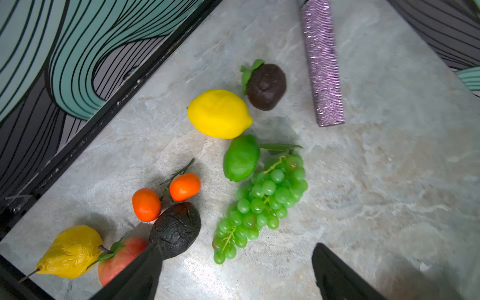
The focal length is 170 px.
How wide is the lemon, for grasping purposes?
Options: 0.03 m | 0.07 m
0.07 m
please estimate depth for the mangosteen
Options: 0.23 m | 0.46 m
0.23 m
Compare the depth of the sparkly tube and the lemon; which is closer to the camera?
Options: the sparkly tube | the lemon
the lemon
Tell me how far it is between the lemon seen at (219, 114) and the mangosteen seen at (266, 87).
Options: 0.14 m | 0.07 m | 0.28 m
0.07 m
